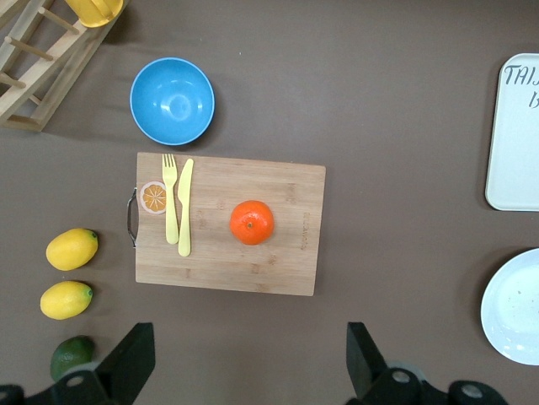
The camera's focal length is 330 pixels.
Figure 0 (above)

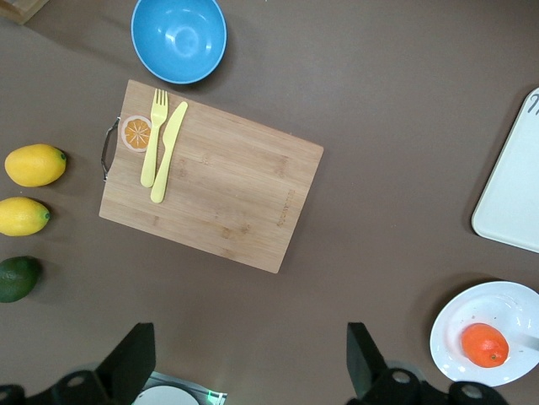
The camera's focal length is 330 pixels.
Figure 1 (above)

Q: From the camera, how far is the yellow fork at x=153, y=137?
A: The depth is 52.6 cm.
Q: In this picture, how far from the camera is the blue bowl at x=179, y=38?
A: 50.1 cm from the camera.
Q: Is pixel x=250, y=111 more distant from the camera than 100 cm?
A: no
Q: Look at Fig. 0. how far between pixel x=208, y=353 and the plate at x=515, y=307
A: Around 58.9 cm, point to point.
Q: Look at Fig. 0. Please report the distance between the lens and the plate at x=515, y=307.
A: 60.7 cm, roughly.
